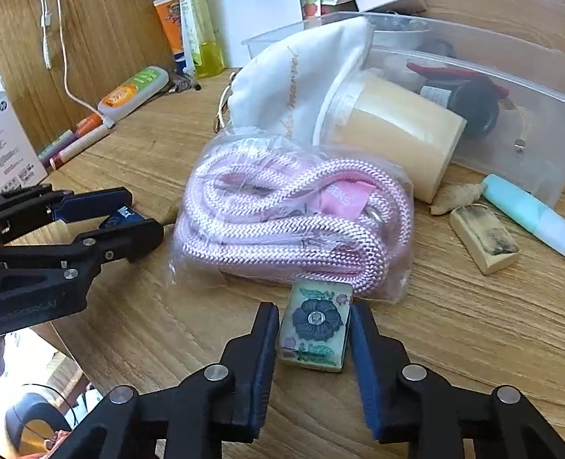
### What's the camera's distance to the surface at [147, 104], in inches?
14.7 in

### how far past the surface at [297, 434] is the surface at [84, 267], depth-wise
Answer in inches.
1.1 in

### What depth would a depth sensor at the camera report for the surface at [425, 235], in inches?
6.1 in

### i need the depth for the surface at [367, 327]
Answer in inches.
3.9 in

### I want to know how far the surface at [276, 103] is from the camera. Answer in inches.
7.3 in

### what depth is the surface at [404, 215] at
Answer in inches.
5.3 in

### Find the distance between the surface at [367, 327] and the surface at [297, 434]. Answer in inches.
2.0 in

